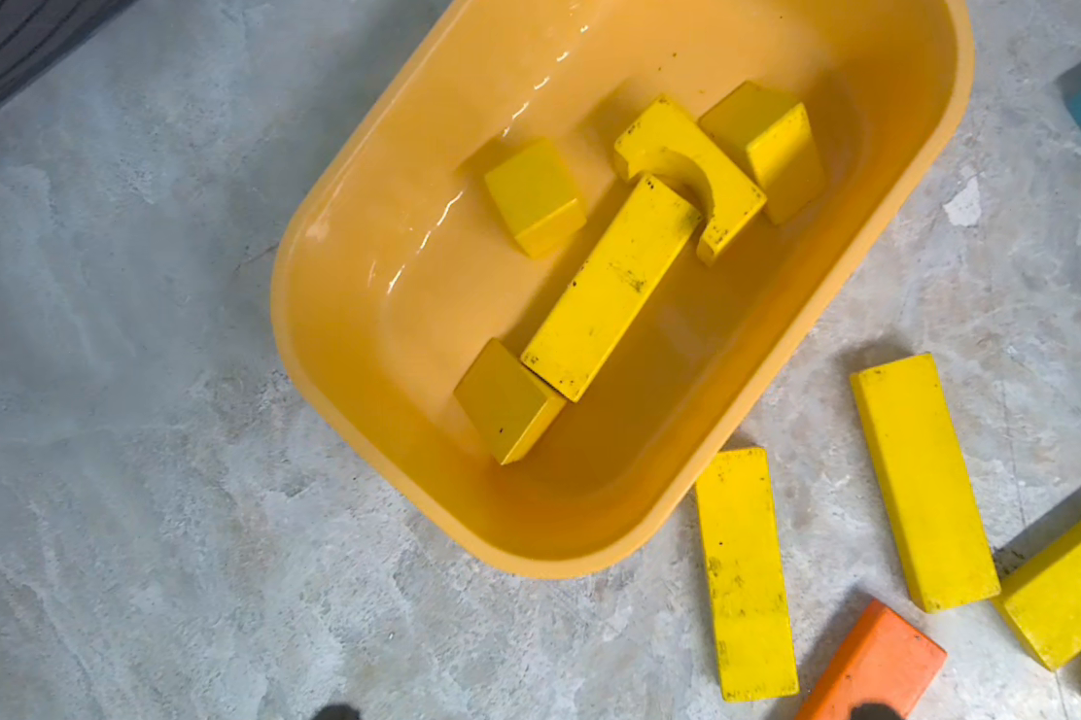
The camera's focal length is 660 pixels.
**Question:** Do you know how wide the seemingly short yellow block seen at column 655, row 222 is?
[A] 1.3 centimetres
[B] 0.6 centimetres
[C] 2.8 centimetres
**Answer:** C

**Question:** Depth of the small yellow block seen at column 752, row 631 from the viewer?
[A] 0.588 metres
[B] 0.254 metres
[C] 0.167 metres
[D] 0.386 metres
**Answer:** B

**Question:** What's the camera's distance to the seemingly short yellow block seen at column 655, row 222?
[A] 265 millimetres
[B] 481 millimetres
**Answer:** A

